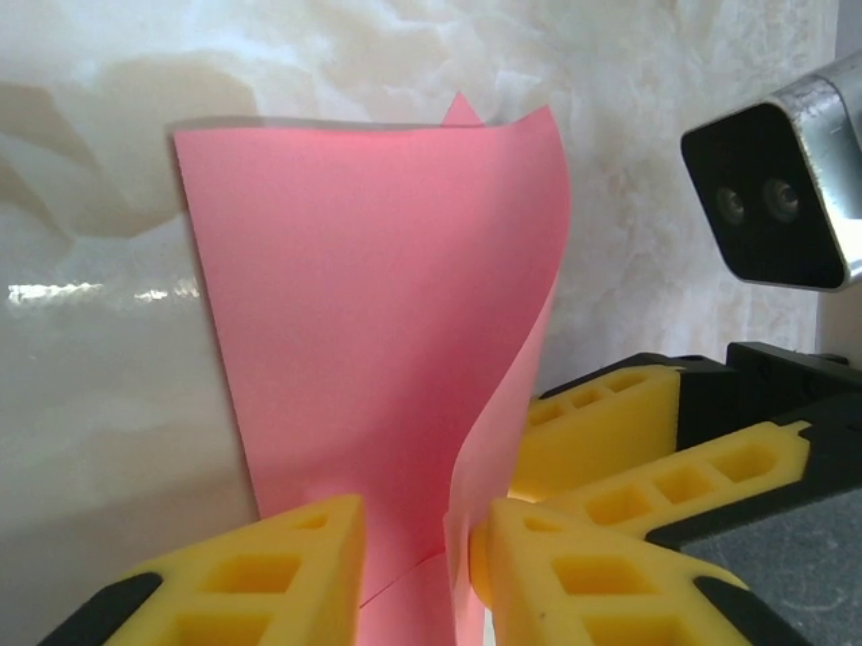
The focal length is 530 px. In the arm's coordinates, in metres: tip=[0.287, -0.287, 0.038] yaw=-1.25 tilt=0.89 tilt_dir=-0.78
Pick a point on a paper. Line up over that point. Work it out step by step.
Paper: pixel (381, 265)
Spot straight below the gripper: (340, 484)
Offset right in the picture ≈ 0.011 m
Offset up in the picture ≈ 0.045 m
Picture right, in the arm's axes = (cos(yaw), sin(yaw)) = (cos(-1.25), sin(-1.25)) = (0.315, -0.949)
Picture up, in the arm's axes = (-sin(yaw), cos(yaw)) = (0.949, 0.315)
Move = offset right × picture right + offset up × picture up = 0.011 × (0.315, -0.949) + 0.045 × (0.949, 0.315) = (0.046, 0.004) m
New position = tip + move = (0.287, -0.287) + (0.046, 0.004) = (0.333, -0.283) m
Length of the move = √(0.046² + 0.004²) = 0.046 m
Lined up before moving (within 0.02 m)? 0.046 ≥ 0.02, so no
